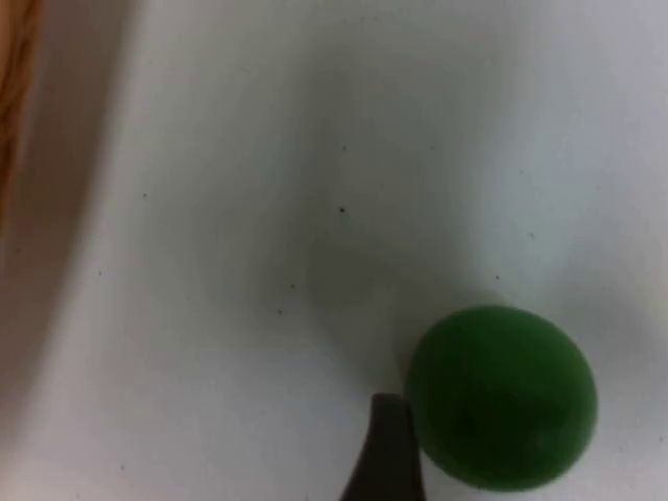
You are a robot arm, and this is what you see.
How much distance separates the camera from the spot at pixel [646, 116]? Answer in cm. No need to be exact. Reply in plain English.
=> It's 17 centimeters away.
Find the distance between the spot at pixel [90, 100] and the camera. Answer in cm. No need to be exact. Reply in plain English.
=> 18 centimeters or so.
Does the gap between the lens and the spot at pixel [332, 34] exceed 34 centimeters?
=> no
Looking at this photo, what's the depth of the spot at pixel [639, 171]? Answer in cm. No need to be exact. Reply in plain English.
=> It's roughly 17 centimeters from the lens.
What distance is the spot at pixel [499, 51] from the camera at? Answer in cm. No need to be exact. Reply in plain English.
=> The camera is 17 centimeters from the spot at pixel [499, 51].
